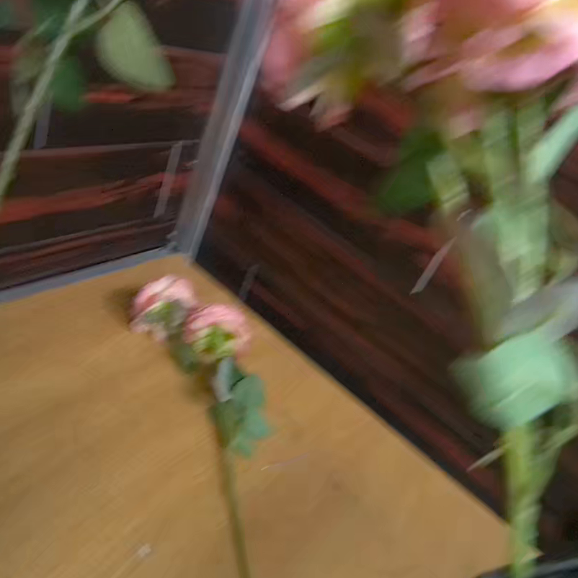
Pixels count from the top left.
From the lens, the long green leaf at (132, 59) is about 0.26 meters away.
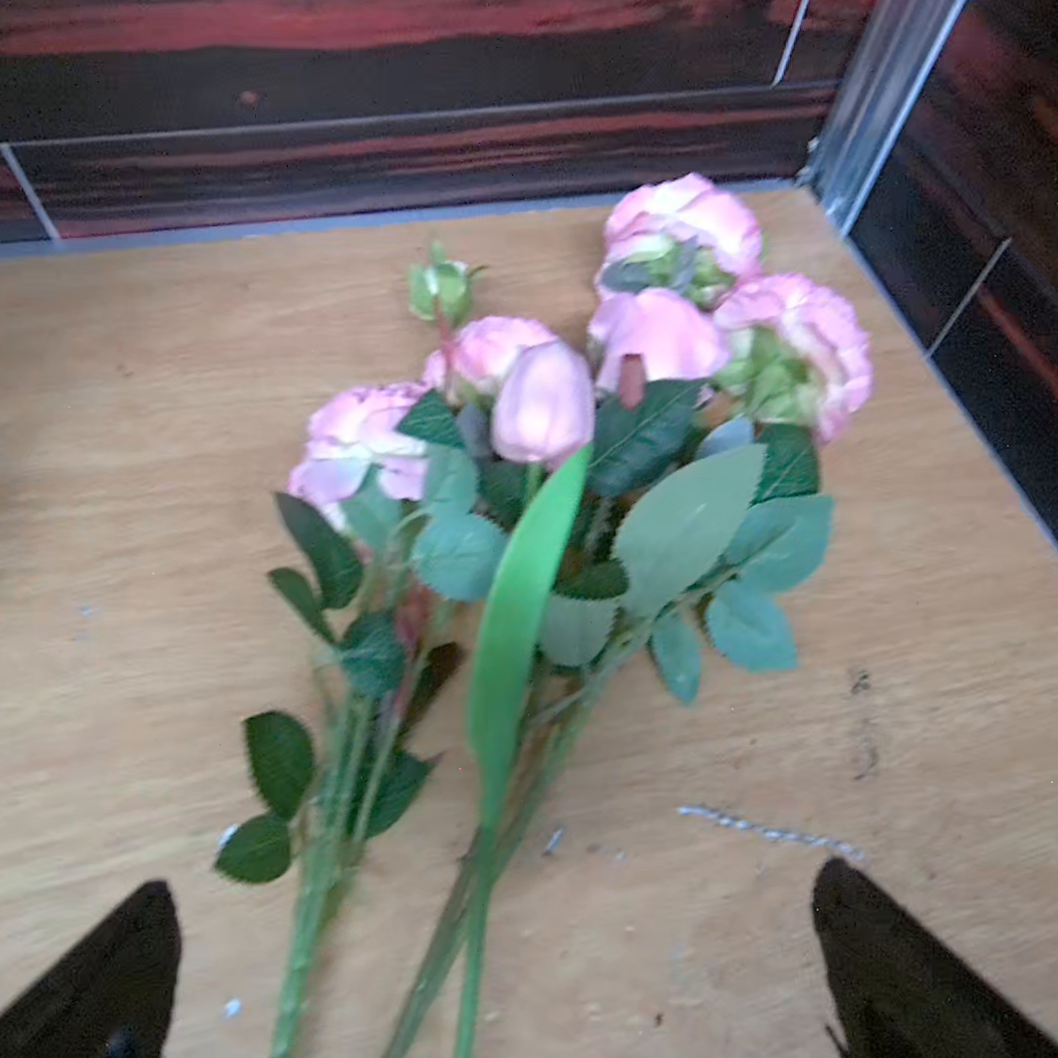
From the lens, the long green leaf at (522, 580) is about 0.20 meters away.
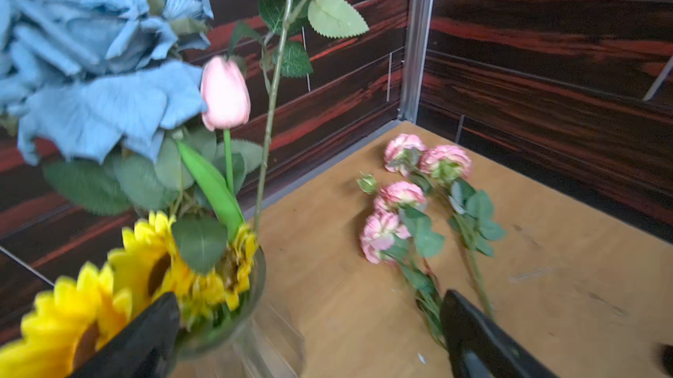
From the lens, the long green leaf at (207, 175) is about 0.18 meters away.
